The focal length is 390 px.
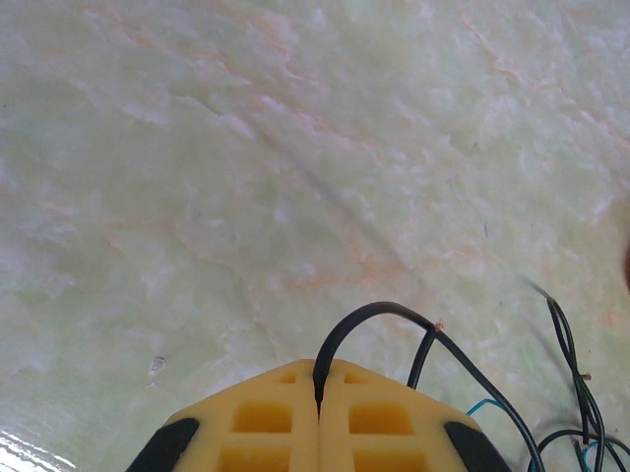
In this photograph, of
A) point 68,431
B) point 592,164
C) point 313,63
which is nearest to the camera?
point 68,431

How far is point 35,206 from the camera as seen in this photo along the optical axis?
0.568ft

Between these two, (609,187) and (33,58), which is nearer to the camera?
(33,58)

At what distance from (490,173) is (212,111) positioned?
194 millimetres

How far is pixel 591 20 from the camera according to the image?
0.35 metres

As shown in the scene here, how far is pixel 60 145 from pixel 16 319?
8.1 cm

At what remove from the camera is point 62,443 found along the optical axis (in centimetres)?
16.3

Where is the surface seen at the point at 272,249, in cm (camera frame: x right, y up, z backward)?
(-2.3, -0.7, -20.9)

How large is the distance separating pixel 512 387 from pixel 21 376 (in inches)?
10.76

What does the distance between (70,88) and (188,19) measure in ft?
0.24

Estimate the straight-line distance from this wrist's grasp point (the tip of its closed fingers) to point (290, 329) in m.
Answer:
0.11

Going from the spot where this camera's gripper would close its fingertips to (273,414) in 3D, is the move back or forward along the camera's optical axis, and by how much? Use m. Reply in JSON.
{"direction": "back", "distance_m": 0.023}

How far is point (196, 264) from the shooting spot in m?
0.19

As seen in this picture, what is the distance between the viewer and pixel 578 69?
0.33 meters

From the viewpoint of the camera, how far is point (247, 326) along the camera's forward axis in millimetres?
198

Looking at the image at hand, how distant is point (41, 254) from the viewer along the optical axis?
0.17 metres

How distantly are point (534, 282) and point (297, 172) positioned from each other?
188 mm

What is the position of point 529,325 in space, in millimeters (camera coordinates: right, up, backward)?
(149, -63, -266)

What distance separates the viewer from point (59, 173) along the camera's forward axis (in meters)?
0.18

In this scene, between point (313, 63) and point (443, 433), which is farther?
point (313, 63)

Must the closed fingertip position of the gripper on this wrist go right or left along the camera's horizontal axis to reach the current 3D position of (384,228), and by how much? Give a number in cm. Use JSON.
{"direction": "right", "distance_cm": 4.1}

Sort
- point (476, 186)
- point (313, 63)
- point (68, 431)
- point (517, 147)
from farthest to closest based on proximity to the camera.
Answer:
point (517, 147) → point (476, 186) → point (313, 63) → point (68, 431)

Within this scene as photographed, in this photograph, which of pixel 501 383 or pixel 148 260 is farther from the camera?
pixel 501 383

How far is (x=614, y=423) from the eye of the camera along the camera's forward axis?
0.923 ft

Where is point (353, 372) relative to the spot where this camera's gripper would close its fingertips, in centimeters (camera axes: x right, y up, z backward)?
(0.7, 0.0, 1.2)

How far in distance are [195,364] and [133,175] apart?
9.7cm

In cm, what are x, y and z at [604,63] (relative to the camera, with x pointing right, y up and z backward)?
(26.2, 15.6, -34.6)
